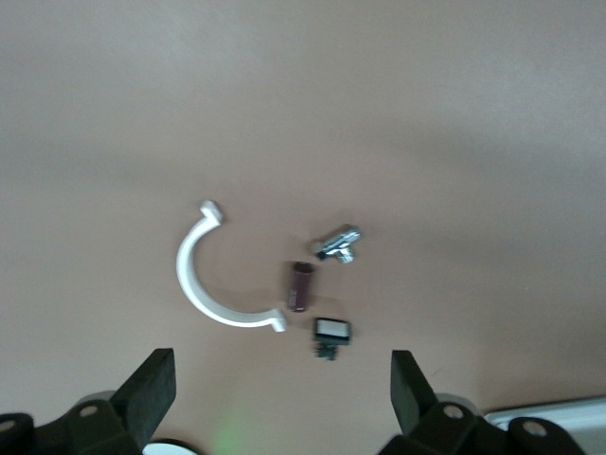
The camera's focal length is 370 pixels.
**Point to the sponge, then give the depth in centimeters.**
I don't see the sponge anywhere in the frame.

